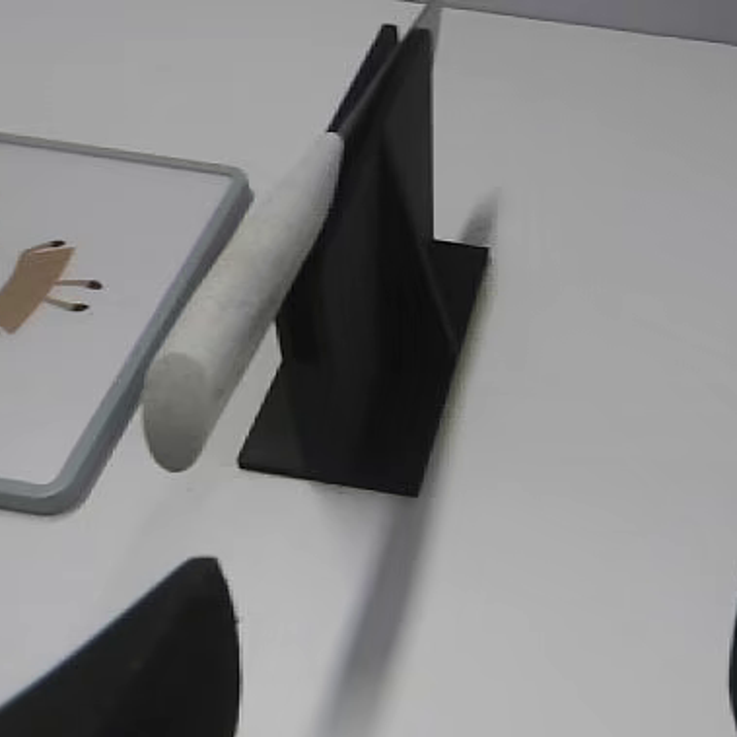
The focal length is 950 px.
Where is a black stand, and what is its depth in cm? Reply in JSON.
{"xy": [374, 319], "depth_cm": 39.6}
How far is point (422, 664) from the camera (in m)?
0.357
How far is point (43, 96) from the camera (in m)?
0.566
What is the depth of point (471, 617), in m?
0.369
